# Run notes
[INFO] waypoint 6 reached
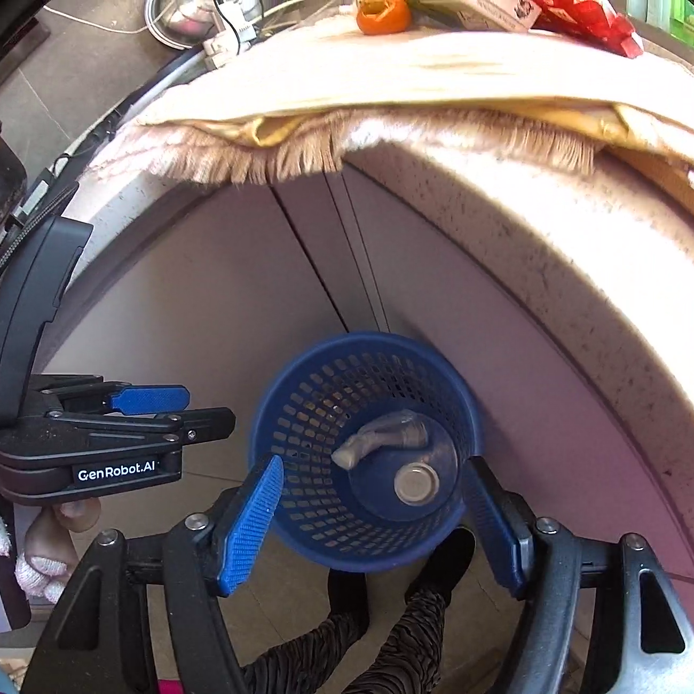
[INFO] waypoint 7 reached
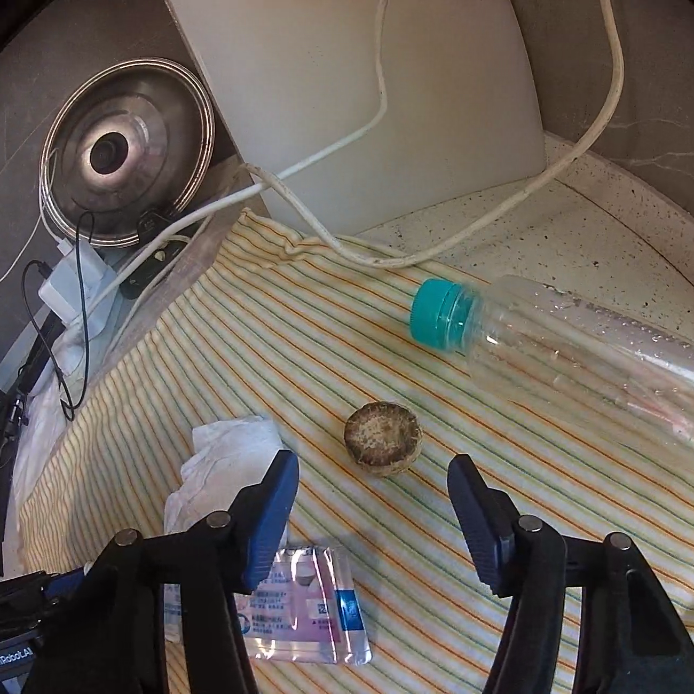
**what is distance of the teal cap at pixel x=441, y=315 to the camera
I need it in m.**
0.137

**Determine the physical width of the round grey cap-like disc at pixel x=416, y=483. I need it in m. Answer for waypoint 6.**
0.070

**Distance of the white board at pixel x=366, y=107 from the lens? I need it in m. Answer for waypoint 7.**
0.184

